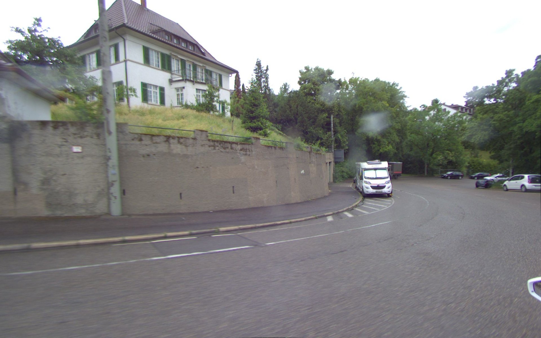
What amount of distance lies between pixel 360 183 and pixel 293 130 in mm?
21274

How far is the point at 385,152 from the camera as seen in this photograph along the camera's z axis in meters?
50.6

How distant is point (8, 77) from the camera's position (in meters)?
8.30

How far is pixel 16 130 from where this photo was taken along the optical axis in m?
8.35

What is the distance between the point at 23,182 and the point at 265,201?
907 cm

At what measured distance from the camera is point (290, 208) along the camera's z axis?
12.4 m

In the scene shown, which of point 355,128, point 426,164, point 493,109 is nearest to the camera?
point 493,109

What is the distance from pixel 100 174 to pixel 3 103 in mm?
3104

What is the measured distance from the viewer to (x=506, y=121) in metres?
28.0

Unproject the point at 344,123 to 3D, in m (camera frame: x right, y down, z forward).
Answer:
(14.27, -9.07, 54.90)

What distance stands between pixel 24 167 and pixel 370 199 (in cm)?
1631

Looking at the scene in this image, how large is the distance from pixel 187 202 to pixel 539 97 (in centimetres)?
2988

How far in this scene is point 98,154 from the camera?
9.36 meters

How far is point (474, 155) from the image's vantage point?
63723mm

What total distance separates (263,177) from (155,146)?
549 cm

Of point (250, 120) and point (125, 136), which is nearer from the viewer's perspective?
point (125, 136)

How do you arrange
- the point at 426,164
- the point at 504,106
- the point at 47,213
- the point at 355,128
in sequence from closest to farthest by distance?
the point at 47,213 → the point at 504,106 → the point at 355,128 → the point at 426,164

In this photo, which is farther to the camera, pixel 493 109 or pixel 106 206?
pixel 493 109

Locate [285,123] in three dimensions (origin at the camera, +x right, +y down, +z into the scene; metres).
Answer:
(1.88, -7.01, 42.24)

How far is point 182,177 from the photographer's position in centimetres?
1091

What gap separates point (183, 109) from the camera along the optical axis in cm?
1869

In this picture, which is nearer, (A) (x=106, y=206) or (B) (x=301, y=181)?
(A) (x=106, y=206)

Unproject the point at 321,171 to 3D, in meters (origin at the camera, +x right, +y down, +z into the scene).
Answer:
(3.80, 0.05, 21.29)
